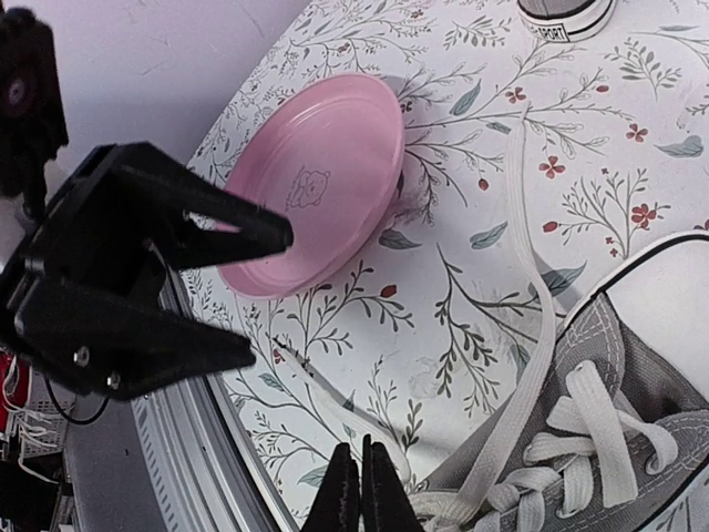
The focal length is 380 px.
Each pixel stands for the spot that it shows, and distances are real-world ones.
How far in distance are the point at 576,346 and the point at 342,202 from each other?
19.2cm

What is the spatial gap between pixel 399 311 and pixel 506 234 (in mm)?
75

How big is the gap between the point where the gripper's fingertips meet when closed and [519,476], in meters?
0.05

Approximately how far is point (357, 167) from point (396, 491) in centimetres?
23.6

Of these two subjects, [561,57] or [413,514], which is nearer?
[413,514]

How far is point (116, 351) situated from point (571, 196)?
0.722 feet

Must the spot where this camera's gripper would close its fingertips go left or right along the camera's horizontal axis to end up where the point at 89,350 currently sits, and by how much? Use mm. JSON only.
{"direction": "left", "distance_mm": 96}

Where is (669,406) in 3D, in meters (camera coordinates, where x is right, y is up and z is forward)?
(0.104, -0.047, 0.089)

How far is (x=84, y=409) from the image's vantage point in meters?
0.52

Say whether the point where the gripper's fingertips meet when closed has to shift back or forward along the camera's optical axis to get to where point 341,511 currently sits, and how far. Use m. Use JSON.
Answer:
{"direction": "back", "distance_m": 0.031}

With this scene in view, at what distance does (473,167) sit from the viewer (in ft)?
0.71

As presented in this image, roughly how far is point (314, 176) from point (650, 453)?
282mm

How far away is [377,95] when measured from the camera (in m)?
0.26

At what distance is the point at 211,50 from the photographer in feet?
1.67

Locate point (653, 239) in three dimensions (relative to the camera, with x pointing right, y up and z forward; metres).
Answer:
(0.140, 0.011, 0.140)

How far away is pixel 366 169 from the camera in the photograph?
266 mm

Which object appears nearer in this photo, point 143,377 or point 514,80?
point 143,377

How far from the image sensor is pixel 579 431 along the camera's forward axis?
0.09 meters

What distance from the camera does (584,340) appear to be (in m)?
0.11

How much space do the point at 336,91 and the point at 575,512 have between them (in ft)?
1.06

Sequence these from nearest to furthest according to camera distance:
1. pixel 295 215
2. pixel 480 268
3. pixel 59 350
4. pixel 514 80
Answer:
pixel 59 350 < pixel 480 268 < pixel 514 80 < pixel 295 215

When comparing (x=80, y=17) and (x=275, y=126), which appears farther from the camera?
(x=80, y=17)

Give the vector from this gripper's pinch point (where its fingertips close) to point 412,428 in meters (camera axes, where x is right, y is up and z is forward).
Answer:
(0.029, -0.035, 0.093)

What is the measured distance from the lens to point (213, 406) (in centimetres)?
29.4

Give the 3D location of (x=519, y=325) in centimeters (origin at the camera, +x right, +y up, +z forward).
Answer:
(7.9, -3.0, 17.1)

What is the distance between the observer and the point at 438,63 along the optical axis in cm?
26.5

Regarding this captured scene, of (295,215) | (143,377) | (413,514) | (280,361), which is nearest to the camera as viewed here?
(413,514)
